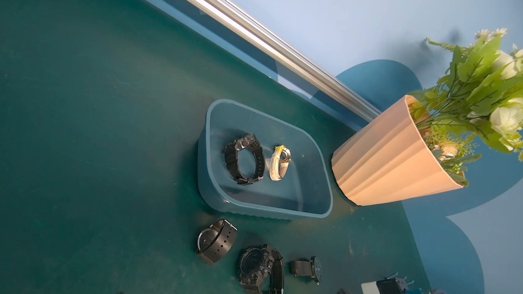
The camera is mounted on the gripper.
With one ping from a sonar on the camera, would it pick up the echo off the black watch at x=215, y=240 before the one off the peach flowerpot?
yes
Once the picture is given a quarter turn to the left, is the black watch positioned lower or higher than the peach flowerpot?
lower
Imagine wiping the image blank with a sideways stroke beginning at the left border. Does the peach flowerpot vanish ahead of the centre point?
no
